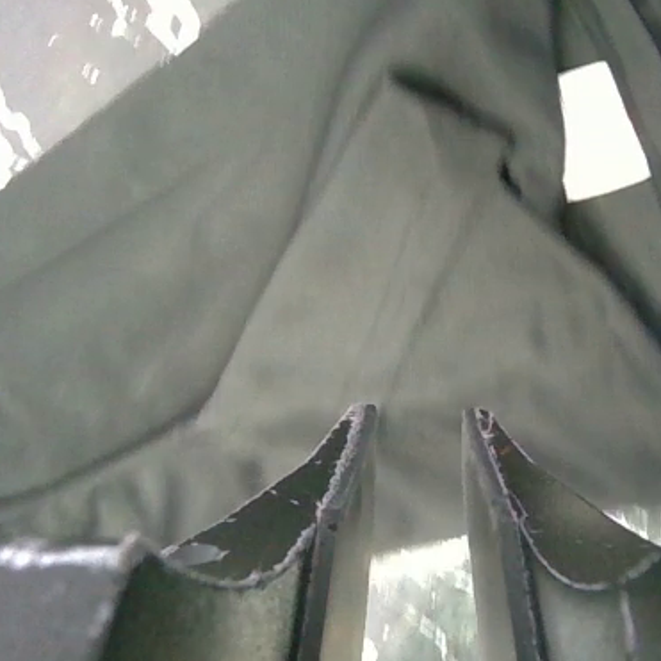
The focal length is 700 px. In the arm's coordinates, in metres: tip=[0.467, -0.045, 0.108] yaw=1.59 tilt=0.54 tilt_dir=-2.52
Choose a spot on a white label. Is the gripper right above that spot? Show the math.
White label: at (606, 163)
Where the gripper would land: (514, 271)
Gap right in the picture ≈ 0.027 m
Gap up in the picture ≈ 0.038 m
Picture right, in the arm's axes = (cos(yaw), sin(yaw)) = (cos(1.59), sin(1.59)) = (-0.019, 1.000)
Picture up, in the arm's axes = (-sin(yaw), cos(yaw)) = (-1.000, -0.019)
Move = gap right × picture right + gap up × picture up = 0.027 × (-0.019, 1.000) + 0.038 × (-1.000, -0.019) = (-0.039, 0.026) m
Target = tip + move = (0.467, -0.045) + (-0.039, 0.026) = (0.428, -0.019) m
Distance to move = √((-0.039)² + 0.026²) = 0.047 m
Lined up (within 0.02 m)? 0.047 ≥ 0.02, so no
